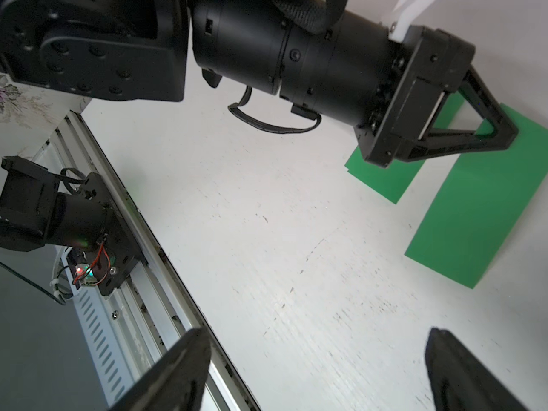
Q1. Can you tell me the distance from the gripper's fingers to the green paper near (485, 201)? I need it in cm.
A1. 17.7cm

